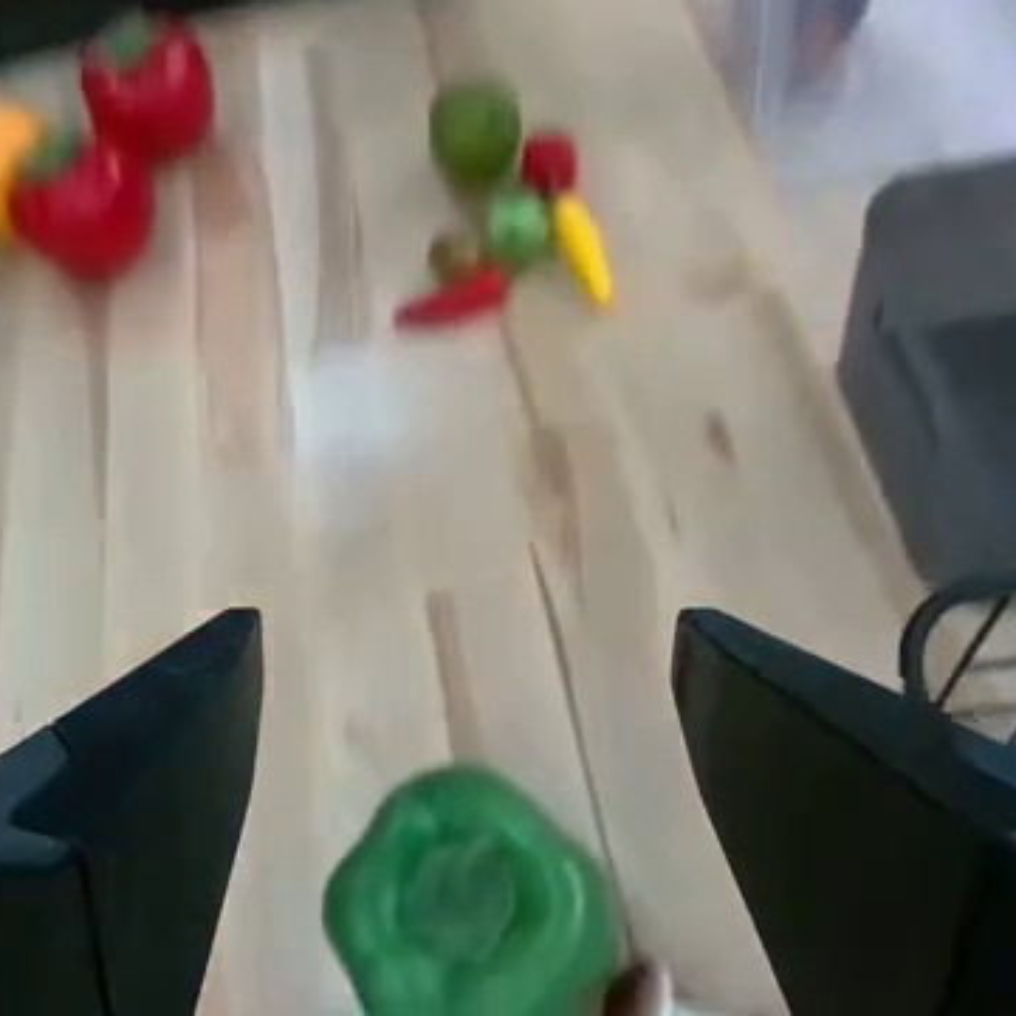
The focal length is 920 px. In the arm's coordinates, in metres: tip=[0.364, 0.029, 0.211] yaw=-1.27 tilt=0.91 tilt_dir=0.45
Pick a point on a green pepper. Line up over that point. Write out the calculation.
Green pepper: at (469, 918)
Where the gripper would land: (551, 864)
Gap right in the image ~ -0.022 m
Gap up in the image ~ -0.012 m
Image right, in the arm's axes = (cos(yaw), sin(yaw)) = (cos(-1.27), sin(-1.27)) = (0.296, -0.955)
Image up, in the arm's axes = (-sin(yaw), cos(yaw)) = (0.955, 0.296)
Move = gap right * image right + gap up * image up = -0.022 * (0.296, -0.955) + (-0.012) * (0.955, 0.296) = (-0.018, 0.017) m
Target = tip + move = (0.364, 0.029) + (-0.018, 0.017) = (0.346, 0.046) m
Length of the move = sqrt((-0.018)**2 + 0.017**2) = 0.025 m
Already lined up (within 0.02 m)? 0.025 >= 0.02, so no
